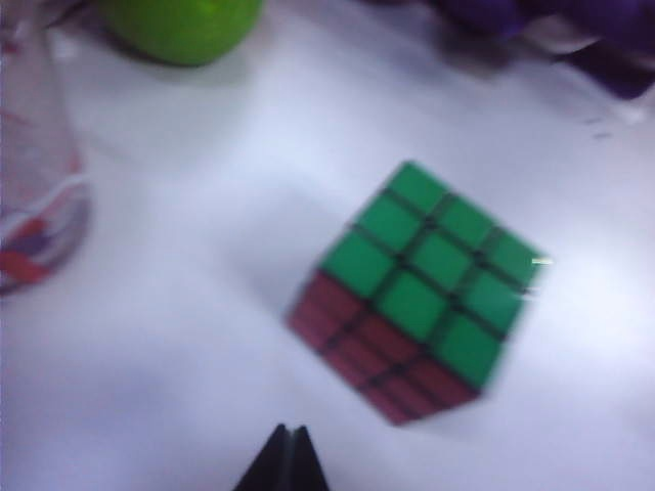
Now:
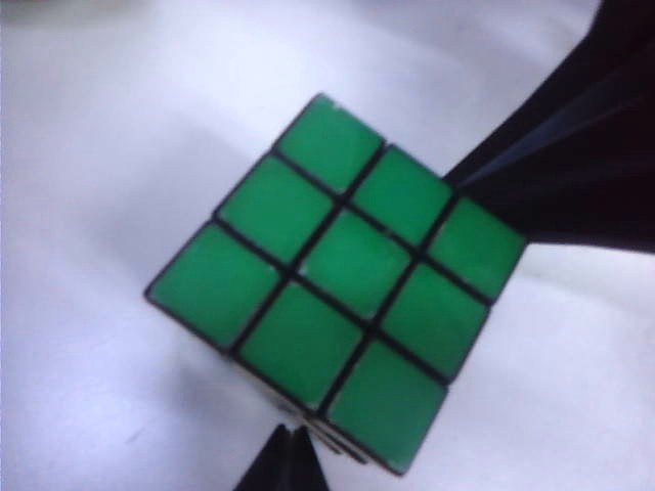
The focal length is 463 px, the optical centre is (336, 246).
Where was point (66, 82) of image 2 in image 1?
[211, 115]
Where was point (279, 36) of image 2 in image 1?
[348, 101]
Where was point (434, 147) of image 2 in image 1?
[453, 180]
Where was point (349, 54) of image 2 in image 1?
[394, 117]
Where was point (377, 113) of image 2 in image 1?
[413, 154]
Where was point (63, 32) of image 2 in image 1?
[209, 85]
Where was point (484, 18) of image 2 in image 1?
[485, 103]
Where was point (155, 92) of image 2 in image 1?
[267, 127]
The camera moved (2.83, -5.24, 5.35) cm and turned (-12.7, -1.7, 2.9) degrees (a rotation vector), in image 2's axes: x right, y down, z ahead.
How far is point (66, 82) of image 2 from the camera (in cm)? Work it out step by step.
In image 1: (211, 115)
Lens distortion: small
Corrected for the turn = (211, 115) rotated by (12.7, 1.7, -2.9) degrees = (205, 3)
Shift in x = 205 - 66 = 139 px
Pixels from centre = 205 - 336 = -131 px
Depth = (focal length * move right - pixels from centre * move ahead) / shift = (463 * 2.83 - (-131) * 5.35) / 139 = (1310.29 - (-700.85)) / 139 = 2011.14 / 139 = 14.5 cm
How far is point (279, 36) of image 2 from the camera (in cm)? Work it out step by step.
In image 1: (348, 101)
Lens distortion: small
Corrected for the turn = (348, 101) rotated by (12.7, 1.7, -2.9) degrees = (353, -23)
Shift in x = 353 - 279 = 74 px
Pixels from centre = 353 - 336 = 17 px
Depth = (focal length * move right - pixels from centre * move ahead) / shift = (463 * 2.83 - 17 * 5.35) / 74 = (1310.29 - 90.95) / 74 = 1219.34 / 74 = 16.5 cm
